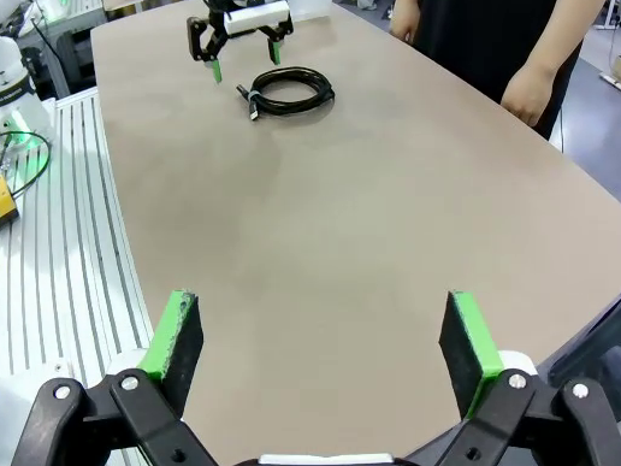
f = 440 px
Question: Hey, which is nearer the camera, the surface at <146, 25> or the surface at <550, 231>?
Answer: the surface at <550, 231>

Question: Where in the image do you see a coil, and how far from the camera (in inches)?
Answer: <291, 89>, 27.3 in

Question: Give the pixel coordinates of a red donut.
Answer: I can't answer that: there isn't a red donut in the photo.

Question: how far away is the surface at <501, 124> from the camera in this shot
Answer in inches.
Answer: approximately 24.3 in

